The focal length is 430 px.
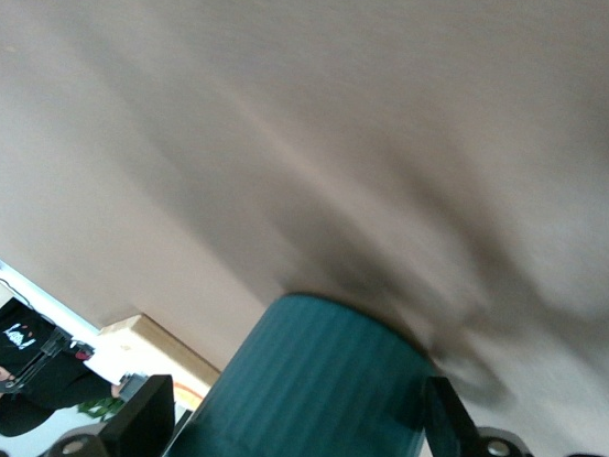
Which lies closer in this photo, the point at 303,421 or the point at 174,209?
the point at 303,421

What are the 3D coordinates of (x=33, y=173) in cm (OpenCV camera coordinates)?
(-14.2, -2.9, 23.1)

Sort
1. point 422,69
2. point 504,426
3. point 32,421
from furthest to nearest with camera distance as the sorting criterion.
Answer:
point 32,421 > point 504,426 > point 422,69

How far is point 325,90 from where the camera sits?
9.1 cm

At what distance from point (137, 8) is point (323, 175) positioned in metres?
0.06

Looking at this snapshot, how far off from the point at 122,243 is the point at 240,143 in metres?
0.16

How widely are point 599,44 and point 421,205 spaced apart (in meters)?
0.05

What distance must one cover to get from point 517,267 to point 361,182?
0.04m

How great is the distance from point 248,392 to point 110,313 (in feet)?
1.20

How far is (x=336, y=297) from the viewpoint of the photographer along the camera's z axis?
0.16m

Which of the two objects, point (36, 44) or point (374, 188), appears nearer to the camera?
point (374, 188)

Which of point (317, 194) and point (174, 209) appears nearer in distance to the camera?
point (317, 194)

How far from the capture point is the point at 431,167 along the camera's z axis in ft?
0.30

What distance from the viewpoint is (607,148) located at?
69mm

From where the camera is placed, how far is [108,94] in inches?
5.28

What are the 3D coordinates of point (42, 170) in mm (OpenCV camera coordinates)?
(-131, -29, 221)

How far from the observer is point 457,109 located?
78mm

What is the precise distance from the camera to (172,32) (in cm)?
10.1

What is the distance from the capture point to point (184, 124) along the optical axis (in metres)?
0.12

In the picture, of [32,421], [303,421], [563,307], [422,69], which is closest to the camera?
[422,69]

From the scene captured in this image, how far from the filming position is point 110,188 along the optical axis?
19.2 cm

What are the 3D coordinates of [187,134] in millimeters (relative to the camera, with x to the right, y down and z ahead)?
(-34, -27, 128)

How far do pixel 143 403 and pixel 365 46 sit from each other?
0.12 metres
